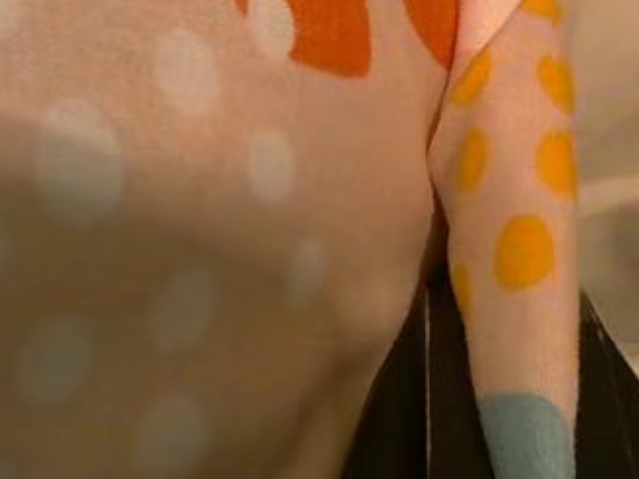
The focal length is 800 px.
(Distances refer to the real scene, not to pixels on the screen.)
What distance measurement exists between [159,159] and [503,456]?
0.036 meters

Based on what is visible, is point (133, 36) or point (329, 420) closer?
point (133, 36)

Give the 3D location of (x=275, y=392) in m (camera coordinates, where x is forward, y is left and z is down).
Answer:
(0.078, 0.004, 0.014)

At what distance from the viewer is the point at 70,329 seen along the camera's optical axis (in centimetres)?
6.5

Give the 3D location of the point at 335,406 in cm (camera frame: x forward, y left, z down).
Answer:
(8.3, -0.2, 1.7)

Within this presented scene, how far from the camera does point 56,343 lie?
0.065 m

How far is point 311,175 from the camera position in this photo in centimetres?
7.5

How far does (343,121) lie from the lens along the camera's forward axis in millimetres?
79

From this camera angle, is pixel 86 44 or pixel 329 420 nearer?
pixel 86 44

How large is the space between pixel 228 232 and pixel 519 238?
1.06 inches

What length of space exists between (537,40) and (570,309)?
0.033 metres

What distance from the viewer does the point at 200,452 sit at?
7.3cm

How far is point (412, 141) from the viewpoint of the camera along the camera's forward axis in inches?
3.45

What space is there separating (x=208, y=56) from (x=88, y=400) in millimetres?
29

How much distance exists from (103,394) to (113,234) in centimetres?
1.3

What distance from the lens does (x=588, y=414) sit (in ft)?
0.227

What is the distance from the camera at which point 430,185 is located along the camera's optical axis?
9.0cm

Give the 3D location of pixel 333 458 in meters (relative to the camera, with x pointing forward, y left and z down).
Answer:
(0.083, -0.002, 0.022)

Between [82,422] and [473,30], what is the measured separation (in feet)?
0.187

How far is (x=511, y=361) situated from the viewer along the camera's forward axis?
69 millimetres
